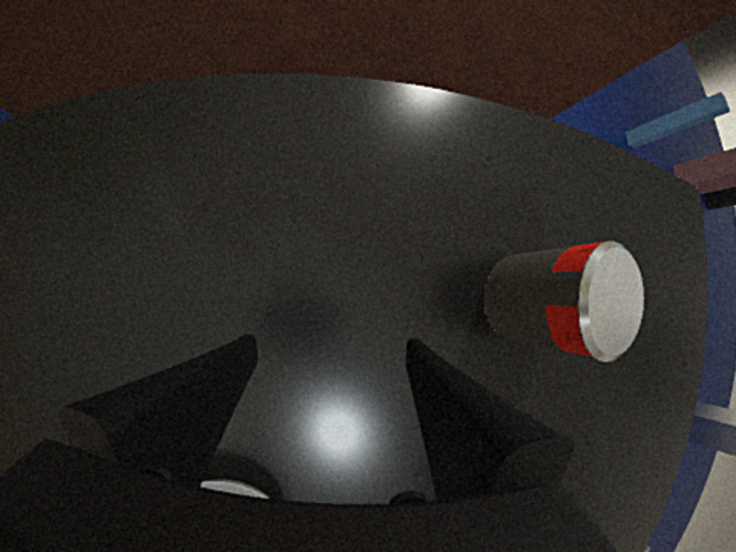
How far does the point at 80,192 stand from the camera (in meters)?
0.187

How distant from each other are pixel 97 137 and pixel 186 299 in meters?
0.168

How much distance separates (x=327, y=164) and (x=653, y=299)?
43.9 centimetres

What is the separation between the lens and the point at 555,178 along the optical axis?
0.280 metres

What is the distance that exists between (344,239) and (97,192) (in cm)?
20.7

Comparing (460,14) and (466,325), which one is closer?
(466,325)

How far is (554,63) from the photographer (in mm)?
550

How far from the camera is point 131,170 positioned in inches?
7.80

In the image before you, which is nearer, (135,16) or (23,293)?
(23,293)

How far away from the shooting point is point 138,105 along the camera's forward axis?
0.199 m

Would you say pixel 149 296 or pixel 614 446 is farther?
pixel 614 446

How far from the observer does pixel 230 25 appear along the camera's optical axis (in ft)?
1.493

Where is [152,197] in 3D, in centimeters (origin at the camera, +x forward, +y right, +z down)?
(20.2, -16.2, -6.0)

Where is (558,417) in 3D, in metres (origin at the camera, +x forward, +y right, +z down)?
(0.274, 0.198, 0.146)

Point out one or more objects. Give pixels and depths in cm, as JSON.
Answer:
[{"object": "can", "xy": [568, 299], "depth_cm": 16.0}]

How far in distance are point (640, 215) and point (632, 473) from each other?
1.252ft

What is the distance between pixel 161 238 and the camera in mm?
204

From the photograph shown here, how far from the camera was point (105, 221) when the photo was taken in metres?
0.193
